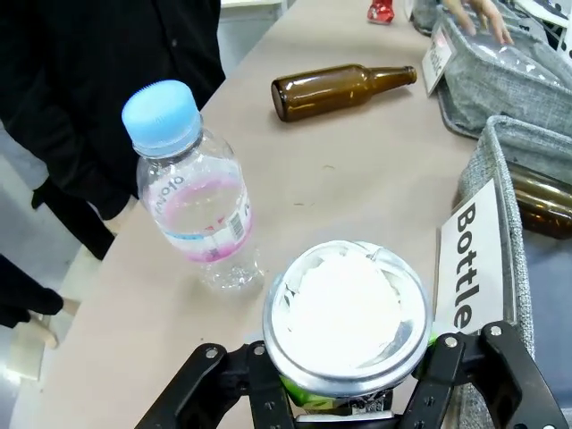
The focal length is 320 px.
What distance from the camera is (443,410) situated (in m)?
0.065

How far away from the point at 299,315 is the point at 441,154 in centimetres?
30.9

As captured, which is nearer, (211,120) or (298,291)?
(298,291)

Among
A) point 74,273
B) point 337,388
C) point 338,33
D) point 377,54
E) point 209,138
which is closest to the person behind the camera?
point 337,388

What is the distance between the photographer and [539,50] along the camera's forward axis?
0.386 m

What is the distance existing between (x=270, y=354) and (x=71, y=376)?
231 mm

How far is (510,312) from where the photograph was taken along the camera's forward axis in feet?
0.462

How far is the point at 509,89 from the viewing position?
27.2 cm

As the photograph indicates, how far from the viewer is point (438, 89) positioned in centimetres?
40.0

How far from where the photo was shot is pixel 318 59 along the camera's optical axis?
485 mm

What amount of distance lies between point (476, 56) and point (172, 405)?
1.248ft

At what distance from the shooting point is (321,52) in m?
0.503

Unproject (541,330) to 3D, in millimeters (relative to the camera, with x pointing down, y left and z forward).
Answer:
(90, -207, 194)

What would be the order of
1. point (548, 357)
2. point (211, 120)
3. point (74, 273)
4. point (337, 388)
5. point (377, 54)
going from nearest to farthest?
1. point (337, 388)
2. point (548, 357)
3. point (211, 120)
4. point (377, 54)
5. point (74, 273)

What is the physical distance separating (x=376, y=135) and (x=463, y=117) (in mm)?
113

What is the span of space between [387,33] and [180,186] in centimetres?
60.5

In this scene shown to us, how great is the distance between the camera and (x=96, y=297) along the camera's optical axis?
0.830 feet

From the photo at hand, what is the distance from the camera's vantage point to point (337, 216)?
288 millimetres

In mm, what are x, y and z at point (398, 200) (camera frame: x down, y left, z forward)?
(-18, -106, 294)

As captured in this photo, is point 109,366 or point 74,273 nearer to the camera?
point 109,366

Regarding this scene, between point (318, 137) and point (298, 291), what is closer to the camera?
point (298, 291)

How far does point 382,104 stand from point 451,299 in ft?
0.919

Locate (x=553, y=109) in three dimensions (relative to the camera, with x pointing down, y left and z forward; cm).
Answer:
(-12.6, -30.7, 26.4)
